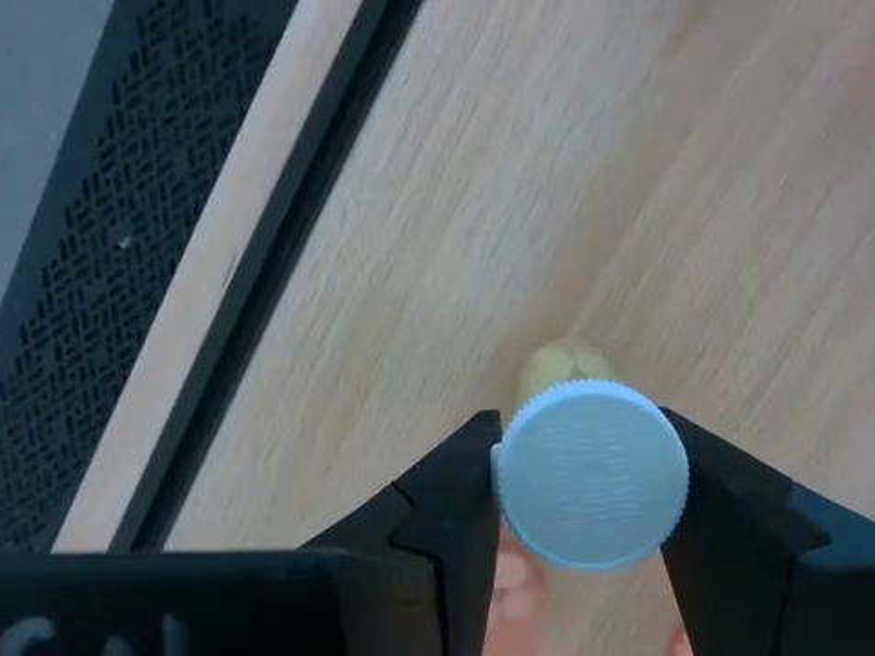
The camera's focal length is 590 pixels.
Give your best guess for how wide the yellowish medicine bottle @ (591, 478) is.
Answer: Approximately 2.5 centimetres
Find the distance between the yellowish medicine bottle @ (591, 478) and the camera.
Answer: Approximately 7.6 centimetres
